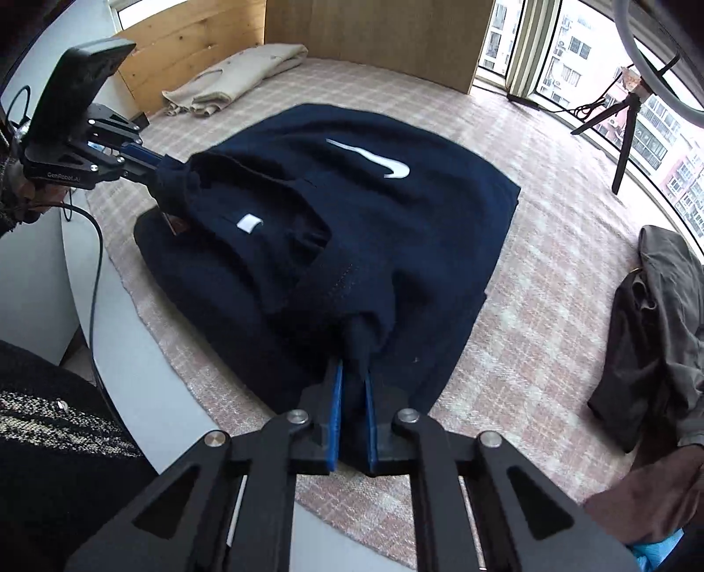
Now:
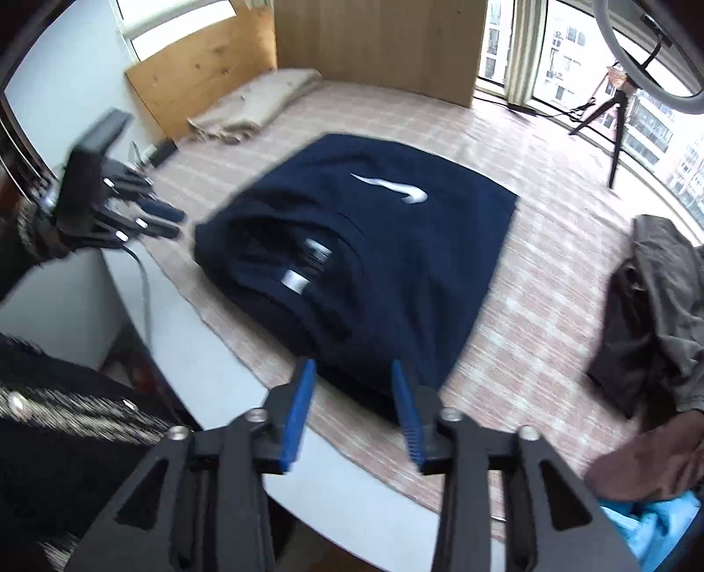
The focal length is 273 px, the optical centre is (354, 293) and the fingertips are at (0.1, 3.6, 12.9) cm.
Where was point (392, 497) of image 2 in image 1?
[349, 546]
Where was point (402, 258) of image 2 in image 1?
[380, 242]
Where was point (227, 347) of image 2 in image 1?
[160, 351]
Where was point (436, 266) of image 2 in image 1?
[421, 258]
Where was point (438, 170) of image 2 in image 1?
[429, 148]
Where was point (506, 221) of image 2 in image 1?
[506, 215]
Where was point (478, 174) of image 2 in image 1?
[476, 156]
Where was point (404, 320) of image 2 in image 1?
[377, 324]
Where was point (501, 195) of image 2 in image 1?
[501, 181]
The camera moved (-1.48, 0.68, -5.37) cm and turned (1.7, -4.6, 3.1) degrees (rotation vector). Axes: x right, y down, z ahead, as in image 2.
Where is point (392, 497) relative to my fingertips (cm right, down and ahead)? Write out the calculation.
Same point in image 1: (349, 546)
Lens distortion: too large to triangulate
Depth by eye: about 16.8 cm
Right of the camera: about 3.0 cm
Down from the camera: about 16.0 cm
Offset = (right, down, depth) - fingertips = (3.0, 16.0, 16.8) - (0.1, 3.6, 12.9) = (2.9, 12.4, 3.9) cm
Between the fingers? no
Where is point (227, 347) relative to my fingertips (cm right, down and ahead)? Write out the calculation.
Same point in image 1: (160, 351)
Lens distortion: too large to triangulate
Depth by eye: about 24.0 cm
Right of the camera: about -12.4 cm
Down from the camera: about 5.3 cm
Offset = (right, down, depth) - fingertips = (-12.4, 5.3, 24.0) - (0.1, 3.6, 12.9) = (-12.5, 1.7, 11.1) cm
Between the fingers? no
